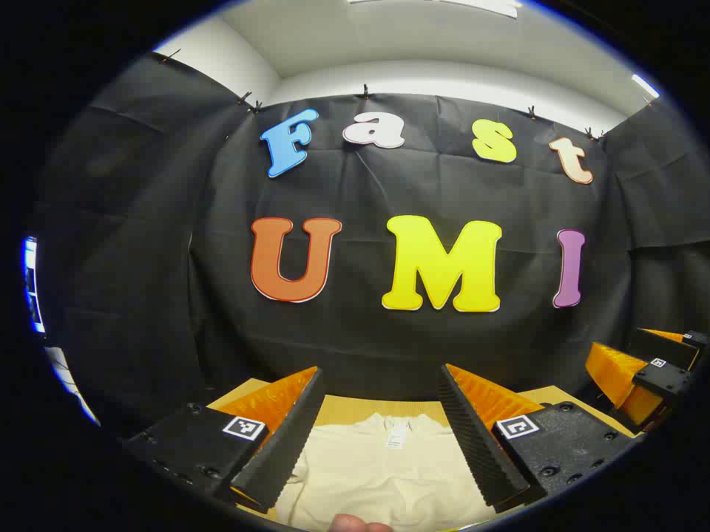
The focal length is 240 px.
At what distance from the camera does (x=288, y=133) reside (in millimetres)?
736

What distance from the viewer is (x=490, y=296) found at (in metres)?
0.578

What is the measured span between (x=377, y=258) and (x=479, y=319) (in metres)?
0.350

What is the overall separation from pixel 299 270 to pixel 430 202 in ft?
1.441

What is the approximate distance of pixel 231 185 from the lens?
71.7 centimetres

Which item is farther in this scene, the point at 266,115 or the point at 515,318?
the point at 266,115

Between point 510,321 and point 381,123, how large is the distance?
0.852 metres

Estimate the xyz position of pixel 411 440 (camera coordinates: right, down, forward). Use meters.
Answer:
(0.108, 0.444, 0.379)

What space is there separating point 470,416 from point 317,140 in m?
0.881

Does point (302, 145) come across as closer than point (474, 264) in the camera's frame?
No

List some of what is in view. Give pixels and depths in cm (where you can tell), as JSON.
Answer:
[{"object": "wooden table", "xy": [359, 408], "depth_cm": 53.7}, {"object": "cream garment", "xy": [381, 473]}, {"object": "black cloth wall", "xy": [388, 332], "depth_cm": 61.4}]

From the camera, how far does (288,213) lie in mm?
705

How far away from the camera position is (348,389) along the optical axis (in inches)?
24.36

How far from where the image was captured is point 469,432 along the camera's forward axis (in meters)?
0.066

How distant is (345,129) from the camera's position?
706 mm

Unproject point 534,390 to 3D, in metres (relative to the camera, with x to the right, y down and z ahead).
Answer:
(0.578, 0.479, 0.510)

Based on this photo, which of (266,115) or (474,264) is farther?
(266,115)

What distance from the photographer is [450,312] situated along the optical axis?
1.946 feet
